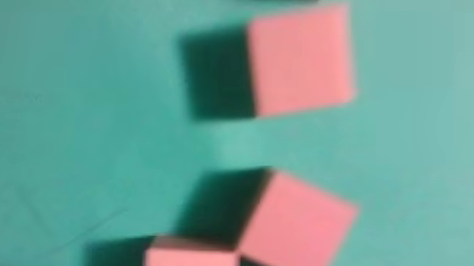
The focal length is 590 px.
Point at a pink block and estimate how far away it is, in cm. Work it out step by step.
Position in the image: (295, 232)
Endpoints: (254, 209), (337, 248)
Apparent size = sqrt((337 - 254)^2 + (248 - 209)^2) = 92 px
Real size: about 3.3 cm
Distance from the camera = focal length * real size / apparent size = 590 * 3.3 / 92 = 21.2 cm
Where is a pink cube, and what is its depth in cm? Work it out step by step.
Position in the image: (298, 48)
Endpoints: (295, 12), (308, 109)
Apparent size = sqrt((308 - 295)^2 + (109 - 12)^2) = 98 px
Real size: about 3.2 cm
Distance from the camera = focal length * real size / apparent size = 590 * 3.2 / 98 = 19.3 cm
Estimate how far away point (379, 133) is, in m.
0.232
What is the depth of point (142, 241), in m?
0.233
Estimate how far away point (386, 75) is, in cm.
22.9
